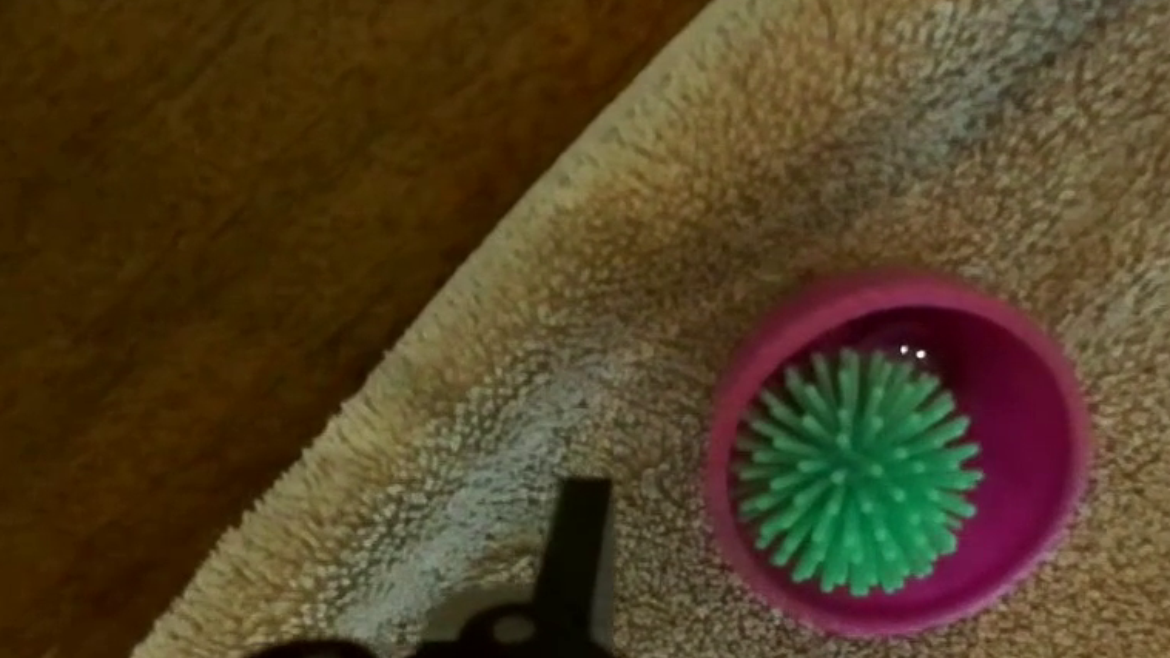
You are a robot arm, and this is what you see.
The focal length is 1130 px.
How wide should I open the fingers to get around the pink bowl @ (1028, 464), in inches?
2

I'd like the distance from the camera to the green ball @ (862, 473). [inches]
7

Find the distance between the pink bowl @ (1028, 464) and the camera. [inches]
7

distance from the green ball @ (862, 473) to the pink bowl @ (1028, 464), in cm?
3

